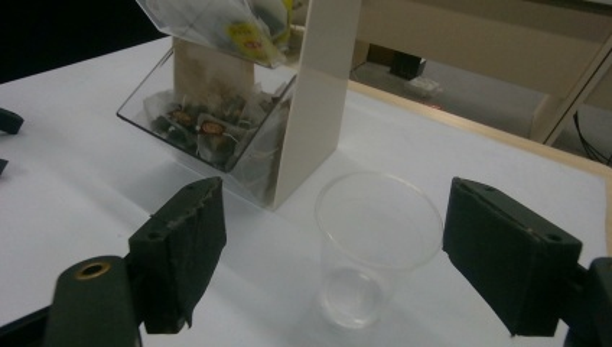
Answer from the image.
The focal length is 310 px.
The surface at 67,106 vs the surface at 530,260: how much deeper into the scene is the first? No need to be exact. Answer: 33 centimeters
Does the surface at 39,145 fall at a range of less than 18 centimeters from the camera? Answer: nope
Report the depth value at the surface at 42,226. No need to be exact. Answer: 26 centimeters
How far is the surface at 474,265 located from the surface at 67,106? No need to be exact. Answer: 48 centimeters
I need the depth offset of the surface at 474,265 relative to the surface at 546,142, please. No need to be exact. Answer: -130 centimeters
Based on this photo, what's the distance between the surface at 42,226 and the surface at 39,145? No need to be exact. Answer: 13 centimeters
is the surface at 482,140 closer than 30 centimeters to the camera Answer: nope
